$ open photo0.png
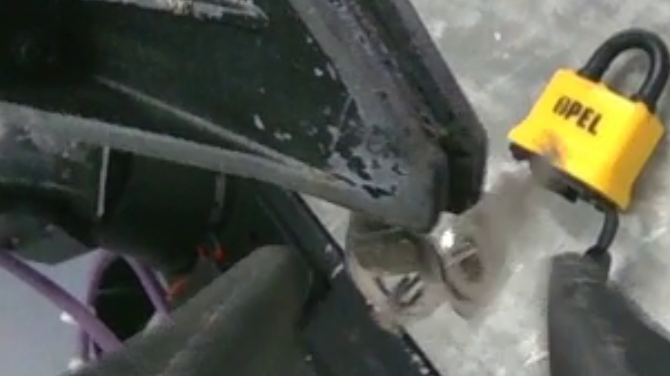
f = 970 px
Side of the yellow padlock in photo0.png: right.
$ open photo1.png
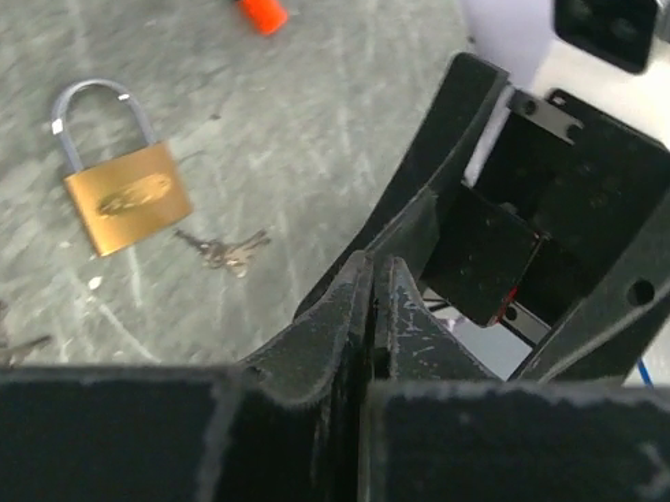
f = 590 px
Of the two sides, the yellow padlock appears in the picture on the left.
